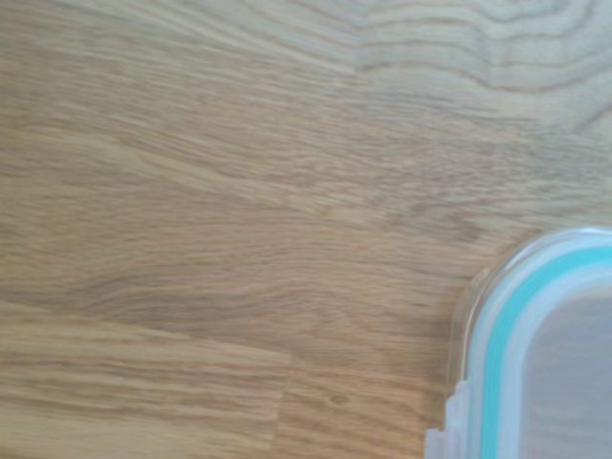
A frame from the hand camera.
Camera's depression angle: 85 degrees
